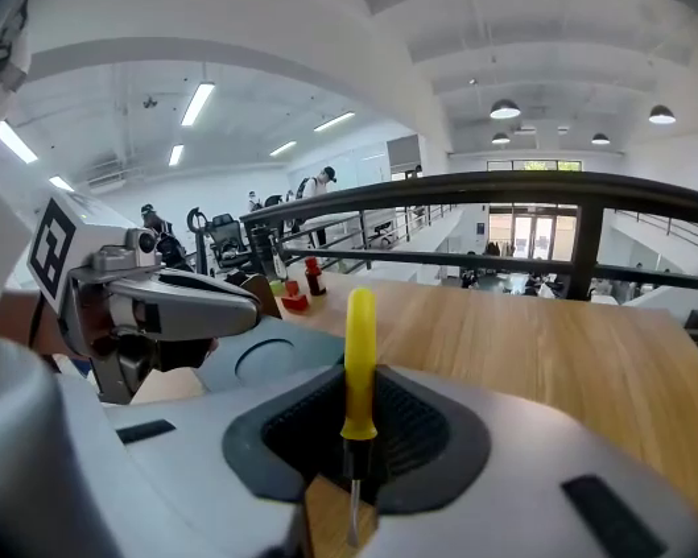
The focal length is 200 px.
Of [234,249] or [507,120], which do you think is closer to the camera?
[234,249]

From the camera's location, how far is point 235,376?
21.3cm

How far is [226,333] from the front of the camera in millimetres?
122

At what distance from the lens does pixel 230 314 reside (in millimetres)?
122

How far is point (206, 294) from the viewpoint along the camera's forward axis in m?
0.117

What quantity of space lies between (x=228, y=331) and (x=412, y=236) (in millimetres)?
3695

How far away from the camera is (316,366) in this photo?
0.216m

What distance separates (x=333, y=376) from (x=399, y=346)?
23.9 cm

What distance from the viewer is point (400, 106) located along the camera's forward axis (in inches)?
98.05

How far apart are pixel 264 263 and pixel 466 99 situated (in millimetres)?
6074

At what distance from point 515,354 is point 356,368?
276mm

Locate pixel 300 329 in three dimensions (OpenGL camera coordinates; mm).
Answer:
(-72, -74, -285)

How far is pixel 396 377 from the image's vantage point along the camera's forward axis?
0.299ft

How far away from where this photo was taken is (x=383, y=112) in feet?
7.833

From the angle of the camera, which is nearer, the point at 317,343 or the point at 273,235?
the point at 317,343

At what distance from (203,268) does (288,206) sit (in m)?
0.804

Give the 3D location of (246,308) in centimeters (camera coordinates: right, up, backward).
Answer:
(-7.1, -2.0, -12.9)

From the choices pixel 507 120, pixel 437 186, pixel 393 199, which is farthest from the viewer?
pixel 507 120

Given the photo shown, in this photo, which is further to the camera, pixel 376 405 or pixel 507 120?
pixel 507 120

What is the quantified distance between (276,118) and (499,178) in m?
6.118

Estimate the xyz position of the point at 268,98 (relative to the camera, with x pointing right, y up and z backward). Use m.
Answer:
(-1.857, 3.986, -3.294)

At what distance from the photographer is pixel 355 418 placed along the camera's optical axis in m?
0.100

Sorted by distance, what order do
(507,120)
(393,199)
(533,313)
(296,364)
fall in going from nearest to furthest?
1. (296,364)
2. (533,313)
3. (393,199)
4. (507,120)
